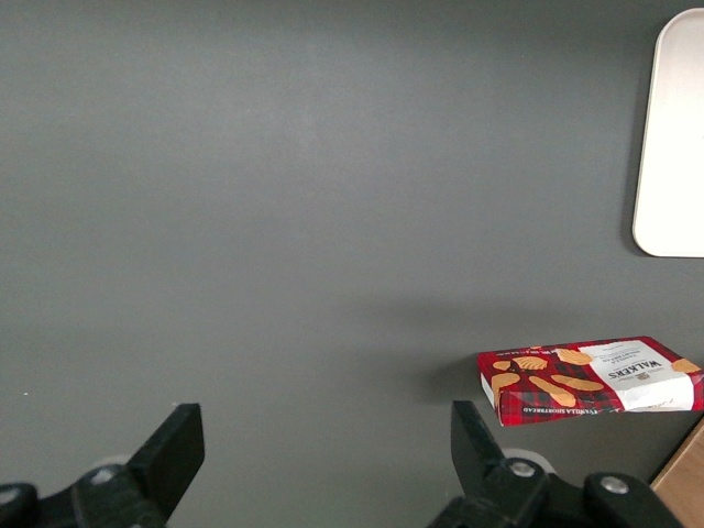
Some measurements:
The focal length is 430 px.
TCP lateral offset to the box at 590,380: Right: 274 mm.
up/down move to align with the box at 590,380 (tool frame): Down: 120 mm.
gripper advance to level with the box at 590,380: 290 mm.
